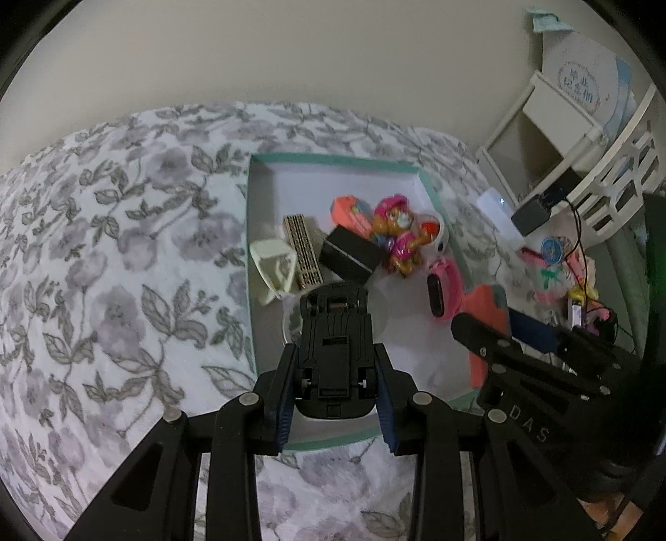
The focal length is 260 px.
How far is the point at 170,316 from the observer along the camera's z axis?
0.19 meters

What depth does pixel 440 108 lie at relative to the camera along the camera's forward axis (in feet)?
1.32

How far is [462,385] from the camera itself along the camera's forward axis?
0.23 meters

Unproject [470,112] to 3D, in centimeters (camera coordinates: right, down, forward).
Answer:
(30.8, -38.3, 40.7)

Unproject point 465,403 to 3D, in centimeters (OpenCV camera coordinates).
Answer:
(14.2, 12.4, 22.6)

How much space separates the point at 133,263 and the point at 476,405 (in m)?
0.39

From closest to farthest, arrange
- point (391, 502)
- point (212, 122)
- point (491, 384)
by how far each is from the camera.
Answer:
1. point (491, 384)
2. point (391, 502)
3. point (212, 122)

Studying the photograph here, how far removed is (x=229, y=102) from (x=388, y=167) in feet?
0.99

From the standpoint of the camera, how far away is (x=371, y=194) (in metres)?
0.30

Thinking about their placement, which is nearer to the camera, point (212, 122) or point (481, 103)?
point (212, 122)

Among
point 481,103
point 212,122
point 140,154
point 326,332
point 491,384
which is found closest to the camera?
point 491,384

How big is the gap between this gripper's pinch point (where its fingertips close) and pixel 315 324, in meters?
0.03

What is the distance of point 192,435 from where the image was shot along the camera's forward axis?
2.42 inches

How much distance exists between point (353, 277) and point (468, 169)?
1.255ft

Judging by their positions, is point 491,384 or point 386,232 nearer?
point 491,384

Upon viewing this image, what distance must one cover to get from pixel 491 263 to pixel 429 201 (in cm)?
12.9

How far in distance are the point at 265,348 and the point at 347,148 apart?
296 millimetres

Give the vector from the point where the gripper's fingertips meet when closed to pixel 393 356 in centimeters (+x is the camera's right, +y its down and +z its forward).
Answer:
(5.7, 3.0, 9.6)

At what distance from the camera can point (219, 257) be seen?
227 mm

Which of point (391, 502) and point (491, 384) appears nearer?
point (491, 384)

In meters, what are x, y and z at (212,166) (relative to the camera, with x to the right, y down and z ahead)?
(-0.149, -0.148, 0.268)

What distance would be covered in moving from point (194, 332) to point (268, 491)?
15.0 cm

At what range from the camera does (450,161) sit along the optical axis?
1.329ft

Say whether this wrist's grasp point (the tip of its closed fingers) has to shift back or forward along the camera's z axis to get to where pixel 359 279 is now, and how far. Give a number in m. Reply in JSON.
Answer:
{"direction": "forward", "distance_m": 0.094}

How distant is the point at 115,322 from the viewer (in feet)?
0.57

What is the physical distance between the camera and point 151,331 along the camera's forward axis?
0.18m

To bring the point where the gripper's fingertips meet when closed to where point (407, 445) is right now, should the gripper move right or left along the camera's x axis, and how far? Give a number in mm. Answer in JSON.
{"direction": "right", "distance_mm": 23}
